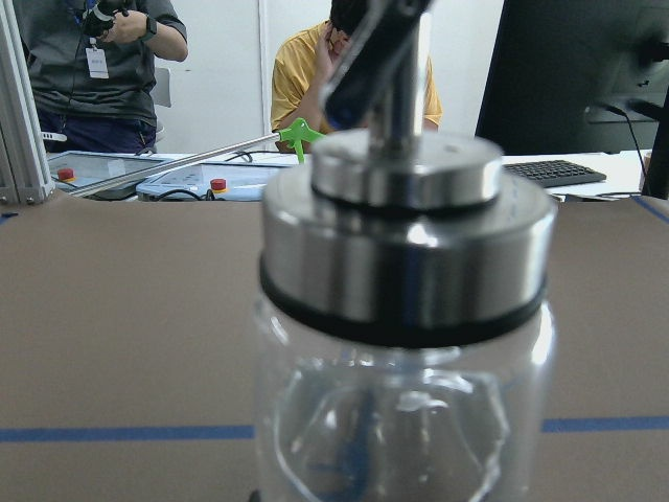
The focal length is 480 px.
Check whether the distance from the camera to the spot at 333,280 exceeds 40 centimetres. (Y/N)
N
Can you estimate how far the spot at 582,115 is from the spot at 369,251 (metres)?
0.63 metres
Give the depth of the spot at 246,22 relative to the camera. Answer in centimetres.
227 centimetres
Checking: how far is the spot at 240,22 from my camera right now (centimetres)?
227 centimetres
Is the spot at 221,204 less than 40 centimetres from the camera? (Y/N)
N
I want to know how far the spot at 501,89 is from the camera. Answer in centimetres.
70 centimetres
